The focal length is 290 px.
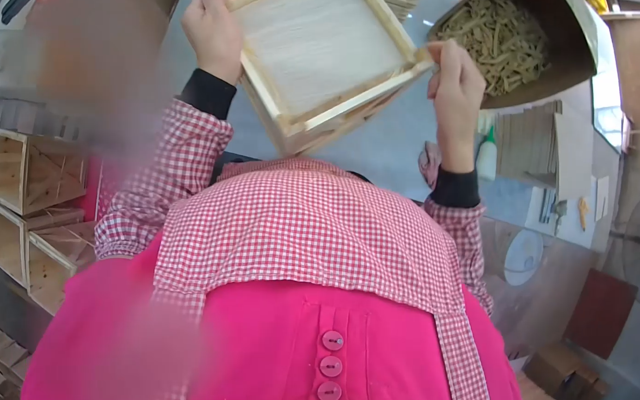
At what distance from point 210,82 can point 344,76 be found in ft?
0.511

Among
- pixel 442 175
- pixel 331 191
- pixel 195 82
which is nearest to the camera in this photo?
pixel 331 191

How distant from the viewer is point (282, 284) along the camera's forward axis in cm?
16.3

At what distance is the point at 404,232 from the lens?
0.221 meters

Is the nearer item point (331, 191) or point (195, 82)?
point (331, 191)

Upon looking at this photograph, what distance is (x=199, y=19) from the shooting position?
0.240 metres

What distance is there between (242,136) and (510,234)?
1316 millimetres

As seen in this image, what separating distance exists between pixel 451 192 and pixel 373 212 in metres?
0.157

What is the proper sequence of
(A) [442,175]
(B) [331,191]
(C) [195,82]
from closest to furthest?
(B) [331,191] → (C) [195,82] → (A) [442,175]

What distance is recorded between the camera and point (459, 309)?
0.632 ft

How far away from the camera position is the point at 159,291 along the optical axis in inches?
5.72

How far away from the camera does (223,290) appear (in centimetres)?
15.4

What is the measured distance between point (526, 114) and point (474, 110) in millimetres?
553

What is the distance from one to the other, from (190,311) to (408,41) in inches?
13.92

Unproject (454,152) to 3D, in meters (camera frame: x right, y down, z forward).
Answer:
(0.157, -0.053, 0.301)

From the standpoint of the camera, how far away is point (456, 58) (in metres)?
0.258

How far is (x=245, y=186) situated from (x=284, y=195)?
0.032m

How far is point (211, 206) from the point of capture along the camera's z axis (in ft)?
0.652

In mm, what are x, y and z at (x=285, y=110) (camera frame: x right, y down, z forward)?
(-37, -100, 307)

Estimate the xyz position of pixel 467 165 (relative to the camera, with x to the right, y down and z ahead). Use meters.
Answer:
(0.178, -0.038, 0.306)

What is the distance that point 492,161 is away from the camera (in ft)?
2.226
